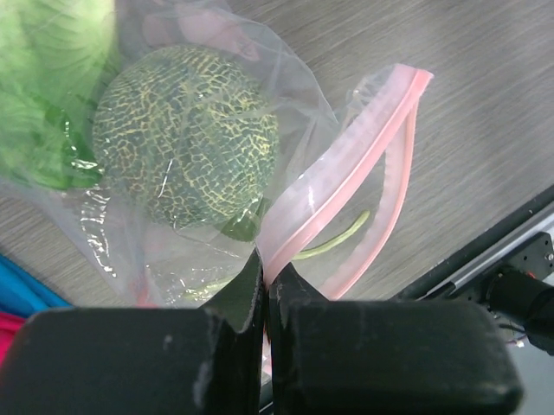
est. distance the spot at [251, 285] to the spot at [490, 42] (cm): 42.3
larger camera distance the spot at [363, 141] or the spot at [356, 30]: spot at [356, 30]
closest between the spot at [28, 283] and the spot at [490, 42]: spot at [28, 283]
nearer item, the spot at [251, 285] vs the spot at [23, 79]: spot at [251, 285]
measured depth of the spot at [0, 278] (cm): 26.5
